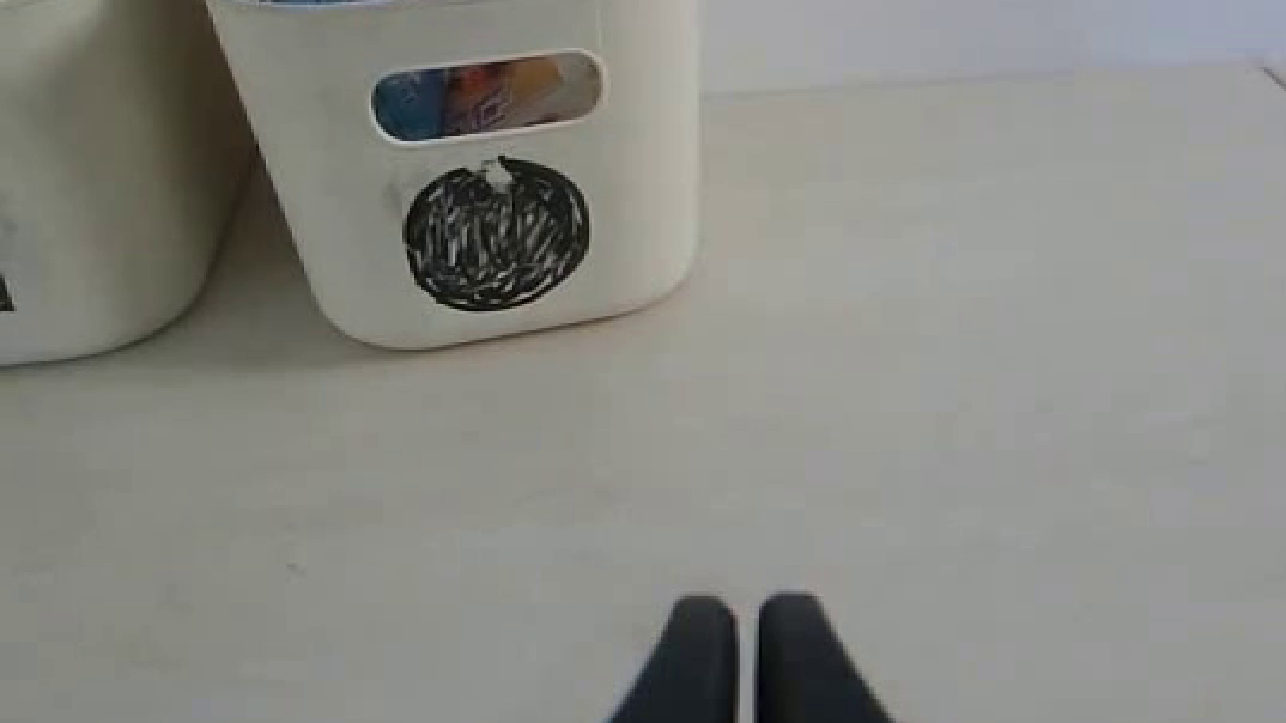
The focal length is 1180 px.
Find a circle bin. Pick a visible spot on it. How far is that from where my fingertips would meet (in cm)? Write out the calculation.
Where the fingertips would meet: pixel (757, 674), depth ≈ 12.0 cm
Circle bin: pixel (571, 214), depth ≈ 44.2 cm
Ahead = object depth − fingertip depth = 44.2 − 12.0 = 32.2 cm
Right of the fingertips ≈ -7.1 cm
Down from the fingertips ≈ -8.7 cm
Straight-line distance = √(ahead² + right² + down²) = √(32.2² + (-7.1)² + (-8.7)²) = 34.1 cm
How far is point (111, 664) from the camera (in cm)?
34.6
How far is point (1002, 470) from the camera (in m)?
0.406
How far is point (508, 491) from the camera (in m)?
0.402
